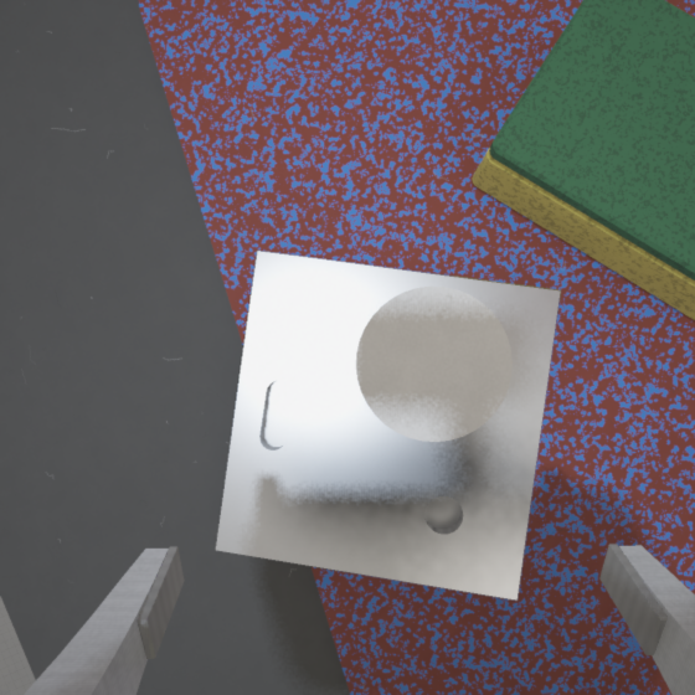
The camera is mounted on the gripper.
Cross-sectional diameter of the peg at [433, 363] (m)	0.042
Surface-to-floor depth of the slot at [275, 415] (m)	0.006
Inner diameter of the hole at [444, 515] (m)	0.013
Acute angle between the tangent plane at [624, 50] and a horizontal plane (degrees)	0
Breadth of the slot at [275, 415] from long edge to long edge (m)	0.009
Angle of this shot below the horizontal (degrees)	87
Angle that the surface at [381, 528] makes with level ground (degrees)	0
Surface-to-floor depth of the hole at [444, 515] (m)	0.005
